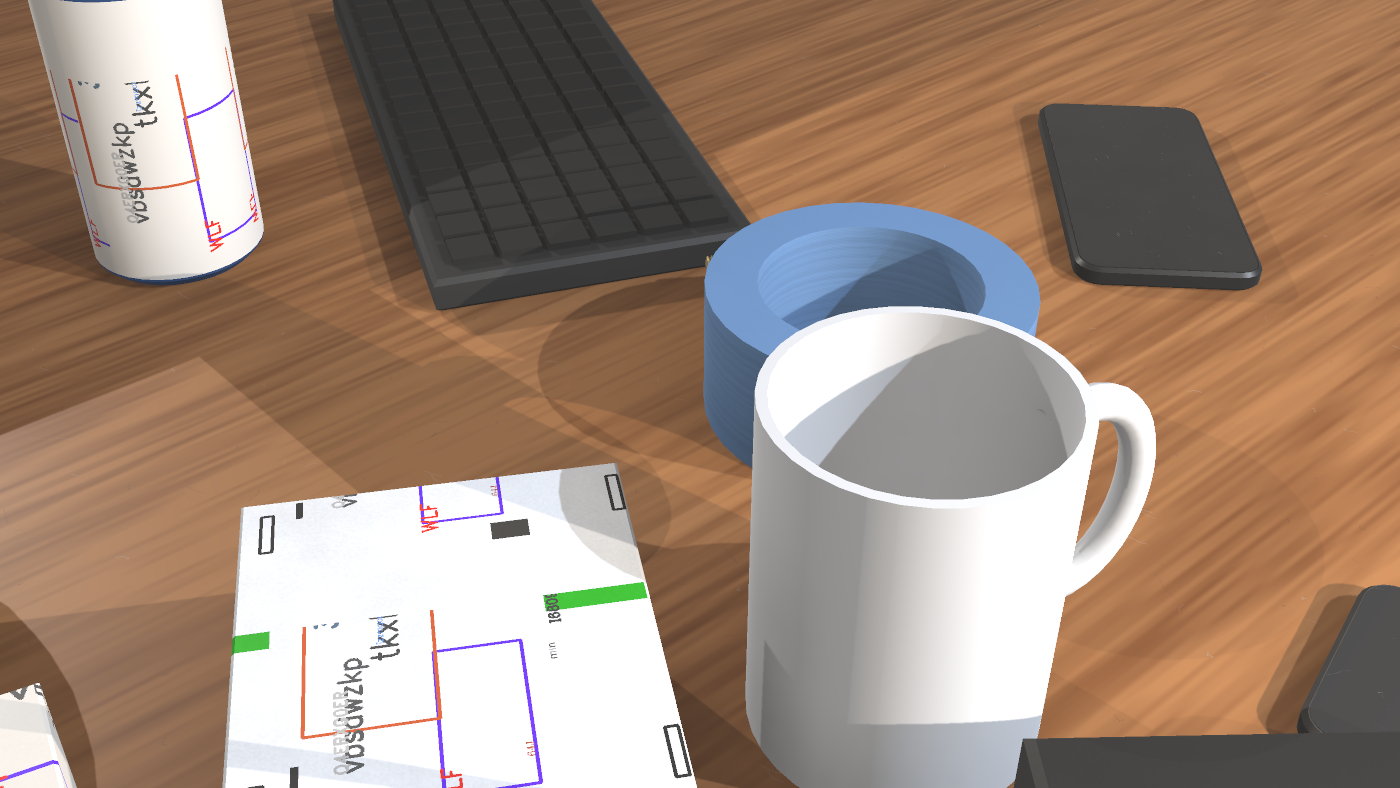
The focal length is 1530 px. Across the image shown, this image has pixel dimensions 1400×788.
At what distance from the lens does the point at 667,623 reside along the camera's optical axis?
450 millimetres

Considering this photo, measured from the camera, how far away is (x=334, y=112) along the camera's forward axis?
2.379 feet

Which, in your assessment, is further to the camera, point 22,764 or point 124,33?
point 124,33

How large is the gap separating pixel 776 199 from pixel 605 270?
9.9 cm

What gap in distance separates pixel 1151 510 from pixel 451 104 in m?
0.368

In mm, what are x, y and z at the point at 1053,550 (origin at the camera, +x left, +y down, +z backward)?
(-82, 36, -353)

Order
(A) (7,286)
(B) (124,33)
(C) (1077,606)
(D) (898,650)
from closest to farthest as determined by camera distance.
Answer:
1. (D) (898,650)
2. (C) (1077,606)
3. (B) (124,33)
4. (A) (7,286)

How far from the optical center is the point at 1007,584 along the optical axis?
0.349m

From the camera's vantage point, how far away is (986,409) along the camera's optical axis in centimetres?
40.3

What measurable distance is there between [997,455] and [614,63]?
38.5cm

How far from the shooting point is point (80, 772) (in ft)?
1.325

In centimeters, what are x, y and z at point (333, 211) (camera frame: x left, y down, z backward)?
(15.5, -7.7, -64.8)

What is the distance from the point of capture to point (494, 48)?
74.8cm

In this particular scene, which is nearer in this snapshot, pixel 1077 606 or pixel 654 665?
pixel 654 665

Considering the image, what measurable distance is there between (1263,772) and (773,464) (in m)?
0.122

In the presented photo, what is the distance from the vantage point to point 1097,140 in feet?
2.251

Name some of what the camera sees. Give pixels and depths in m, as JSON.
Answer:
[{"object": "phone", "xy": [1144, 199], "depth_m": 0.642}, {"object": "mug", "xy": [920, 586], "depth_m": 0.345}]

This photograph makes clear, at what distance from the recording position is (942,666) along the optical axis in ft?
1.180
